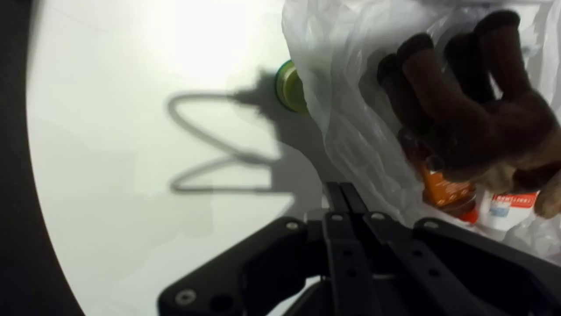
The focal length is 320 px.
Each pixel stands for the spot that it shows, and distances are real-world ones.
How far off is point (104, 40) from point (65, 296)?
0.948 ft

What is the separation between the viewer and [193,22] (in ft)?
0.954

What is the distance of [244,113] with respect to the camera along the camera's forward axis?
31.8 cm

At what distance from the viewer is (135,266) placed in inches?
14.26

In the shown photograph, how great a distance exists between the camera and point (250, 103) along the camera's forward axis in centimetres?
31.5

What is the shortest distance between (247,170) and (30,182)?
8.65 inches

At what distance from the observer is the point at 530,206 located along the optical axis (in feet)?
1.039

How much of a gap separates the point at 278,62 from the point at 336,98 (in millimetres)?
74

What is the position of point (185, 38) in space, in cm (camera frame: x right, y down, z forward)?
(-8.8, -11.1, 29.4)

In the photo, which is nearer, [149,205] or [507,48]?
[507,48]

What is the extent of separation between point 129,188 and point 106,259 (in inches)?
3.61

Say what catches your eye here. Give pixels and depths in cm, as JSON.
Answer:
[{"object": "table", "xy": [131, 197], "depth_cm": 33.8}, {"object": "translucent white bag", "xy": [359, 145], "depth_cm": 26.8}]

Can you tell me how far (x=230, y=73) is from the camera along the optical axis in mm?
306

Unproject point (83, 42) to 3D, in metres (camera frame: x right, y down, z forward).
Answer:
(-0.179, -0.106, 0.290)

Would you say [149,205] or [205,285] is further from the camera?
[149,205]

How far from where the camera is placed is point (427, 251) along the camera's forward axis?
0.099 m

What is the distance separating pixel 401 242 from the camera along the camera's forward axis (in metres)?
0.104

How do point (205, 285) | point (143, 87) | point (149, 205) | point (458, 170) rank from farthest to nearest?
point (149, 205), point (143, 87), point (458, 170), point (205, 285)
